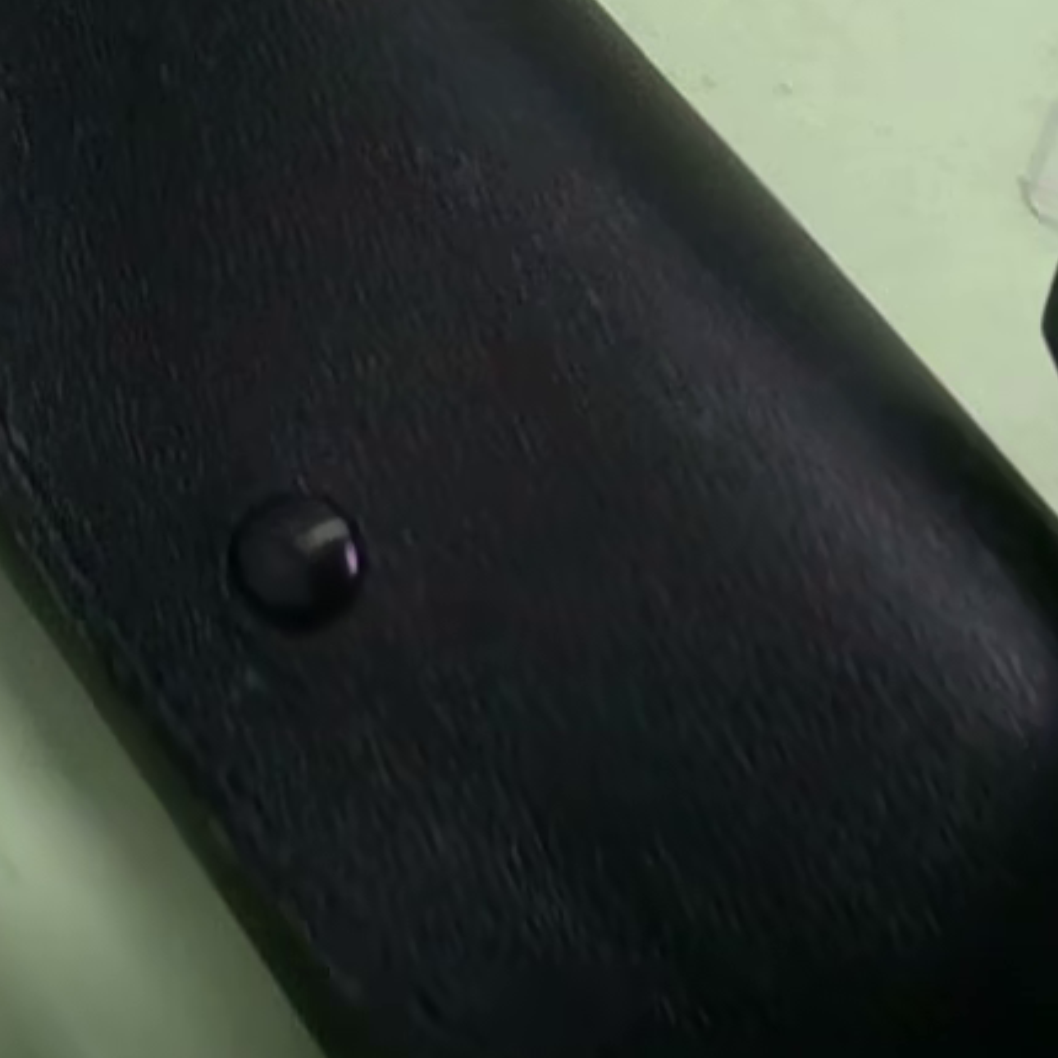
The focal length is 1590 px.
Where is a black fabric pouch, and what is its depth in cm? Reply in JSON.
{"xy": [717, 832], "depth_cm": 10.6}
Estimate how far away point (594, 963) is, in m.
0.105
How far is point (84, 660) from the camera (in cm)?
12.7
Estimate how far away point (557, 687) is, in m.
0.111
